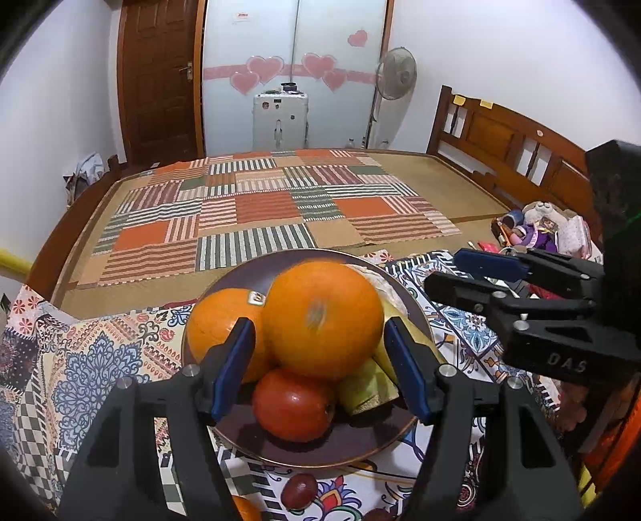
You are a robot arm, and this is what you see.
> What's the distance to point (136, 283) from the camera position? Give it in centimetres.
Roughly 44.3 cm
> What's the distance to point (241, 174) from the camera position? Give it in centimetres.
Roughly 89.3 cm
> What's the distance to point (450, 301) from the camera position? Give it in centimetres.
Roughly 12.6 cm
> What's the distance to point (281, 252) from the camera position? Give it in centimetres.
Roughly 24.4 cm
